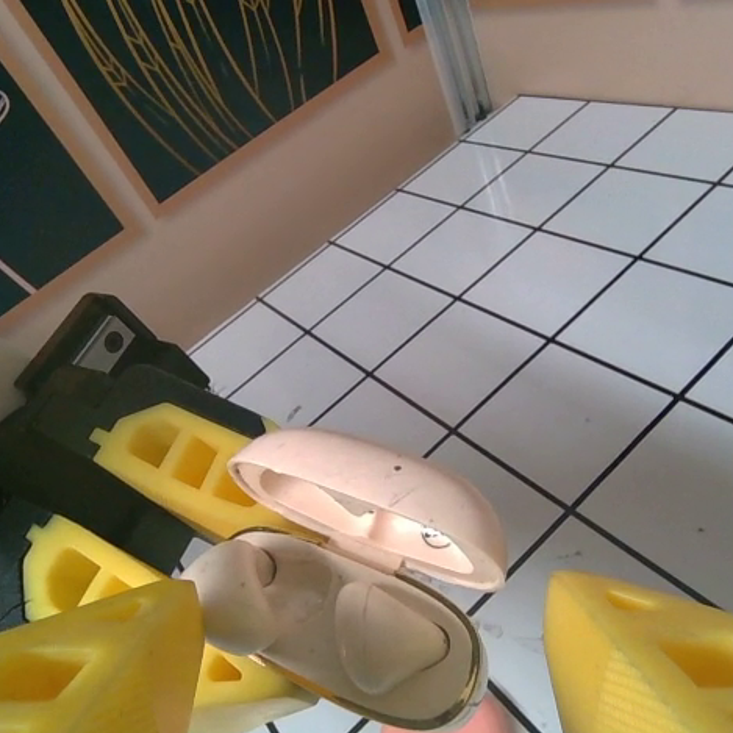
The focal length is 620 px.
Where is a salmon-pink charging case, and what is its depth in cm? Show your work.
Pixel: (333, 608)
Opposite edges: (310, 690), (406, 456)
Apparent span = sqrt((406 - 310)**2 + (690 - 456)**2) = 253 px
Real span ~ 4.2 cm
Depth = focal length * real span / apparent span = 620 * 4.2 / 253 = 10.3 cm
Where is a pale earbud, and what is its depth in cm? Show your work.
Pixel: (233, 574)
Opposite edges: (218, 544), (260, 650)
Apparent span = sqrt((260 - 218)**2 + (650 - 544)**2) = 114 px
Real span ~ 1.8 cm
Depth = focal length * real span / apparent span = 620 * 1.8 / 114 = 9.8 cm
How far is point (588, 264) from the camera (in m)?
0.483
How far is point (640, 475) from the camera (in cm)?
34.8
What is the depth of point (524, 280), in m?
0.501
